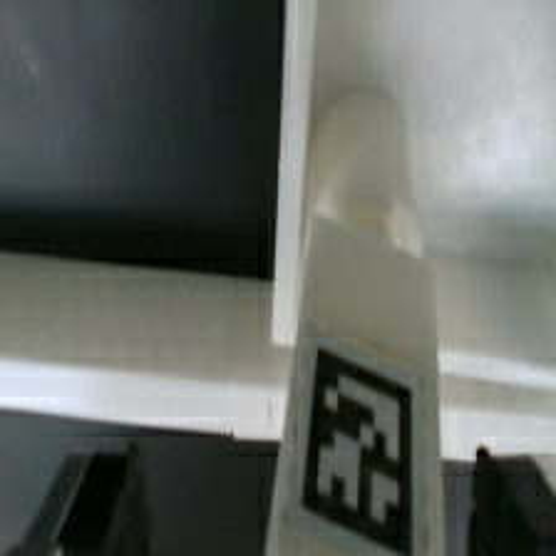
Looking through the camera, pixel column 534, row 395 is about 14.4 centimetres away.
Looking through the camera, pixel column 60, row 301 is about 16.2 centimetres away.
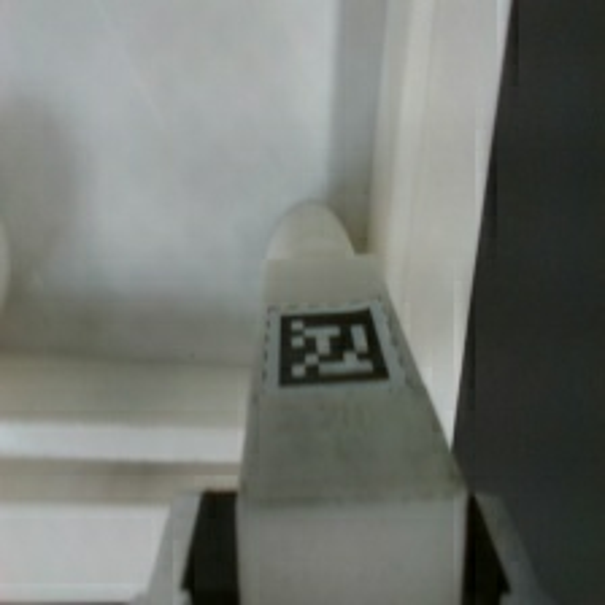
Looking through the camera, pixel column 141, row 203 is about 14.2 centimetres away.
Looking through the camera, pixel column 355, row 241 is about 15.2 centimetres away.
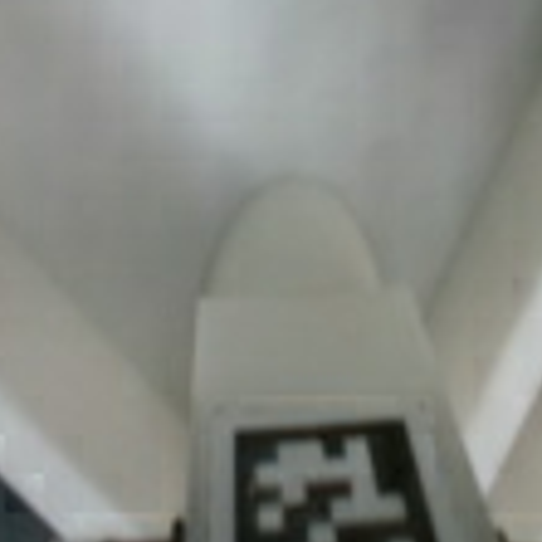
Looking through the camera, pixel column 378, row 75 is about 13.2 centimetres away.
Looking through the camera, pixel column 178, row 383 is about 14.2 centimetres away.
